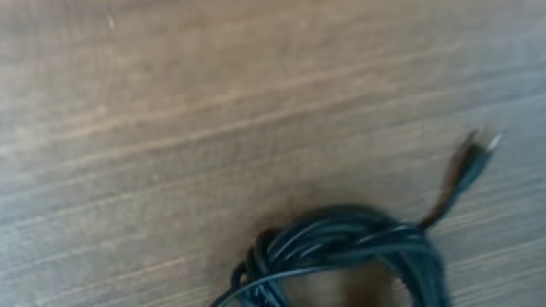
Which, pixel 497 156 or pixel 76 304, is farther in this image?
pixel 497 156

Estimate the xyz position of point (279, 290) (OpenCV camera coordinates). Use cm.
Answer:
(0.3, 5.6, 24.9)

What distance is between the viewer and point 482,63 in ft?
0.867

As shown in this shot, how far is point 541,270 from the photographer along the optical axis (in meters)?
0.273

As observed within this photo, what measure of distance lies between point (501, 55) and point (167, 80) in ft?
0.468

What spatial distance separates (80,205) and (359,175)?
0.112 metres

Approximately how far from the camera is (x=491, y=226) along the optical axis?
268 millimetres

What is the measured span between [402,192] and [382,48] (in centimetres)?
6.1

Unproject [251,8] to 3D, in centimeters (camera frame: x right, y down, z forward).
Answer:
(-0.8, -5.7, 24.7)

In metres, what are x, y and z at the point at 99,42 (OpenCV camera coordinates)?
(-0.065, -0.042, 0.238)

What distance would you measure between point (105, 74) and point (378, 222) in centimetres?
12.4

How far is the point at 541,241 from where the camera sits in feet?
0.893

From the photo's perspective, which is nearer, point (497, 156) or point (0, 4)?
point (0, 4)

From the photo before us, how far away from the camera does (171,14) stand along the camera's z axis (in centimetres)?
24.2

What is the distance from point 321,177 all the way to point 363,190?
0.019 meters

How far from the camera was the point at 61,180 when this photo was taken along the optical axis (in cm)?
23.7

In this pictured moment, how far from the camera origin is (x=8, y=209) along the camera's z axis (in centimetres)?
23.5

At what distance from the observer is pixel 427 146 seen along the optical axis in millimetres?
262

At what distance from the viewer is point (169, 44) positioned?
243 millimetres

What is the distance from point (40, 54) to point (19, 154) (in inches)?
1.51

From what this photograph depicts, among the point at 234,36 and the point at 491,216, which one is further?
the point at 491,216
